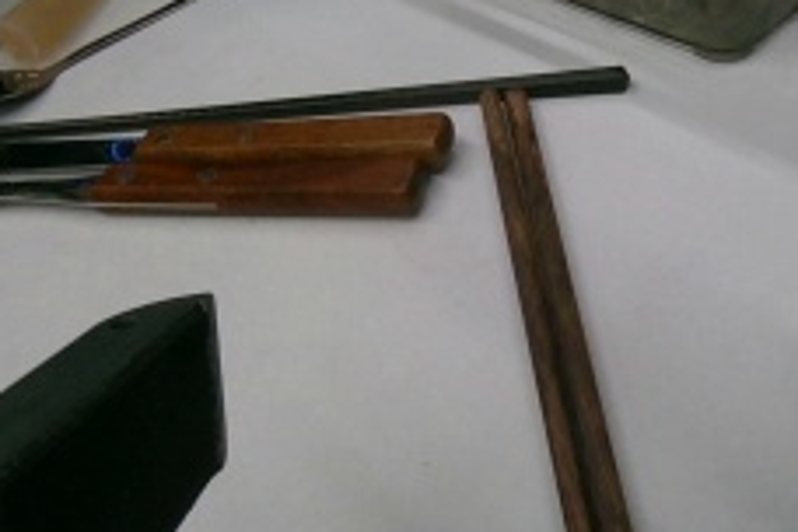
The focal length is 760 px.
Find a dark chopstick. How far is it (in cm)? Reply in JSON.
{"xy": [593, 502], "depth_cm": 14.3}
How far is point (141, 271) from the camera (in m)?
0.205
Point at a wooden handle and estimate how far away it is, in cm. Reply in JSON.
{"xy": [351, 183], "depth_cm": 20.3}
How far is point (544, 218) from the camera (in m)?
0.192
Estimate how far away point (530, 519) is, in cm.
14.3
